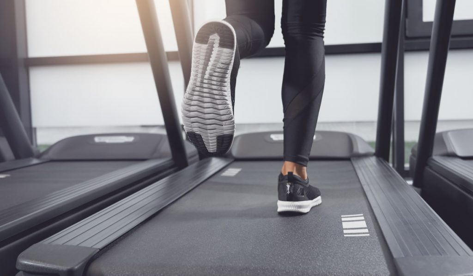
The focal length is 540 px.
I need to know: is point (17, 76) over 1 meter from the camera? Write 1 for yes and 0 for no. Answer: 1
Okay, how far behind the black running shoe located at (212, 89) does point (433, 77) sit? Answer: Around 0.56 meters, I think.
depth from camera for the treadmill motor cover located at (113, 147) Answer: The depth is 2.40 meters.
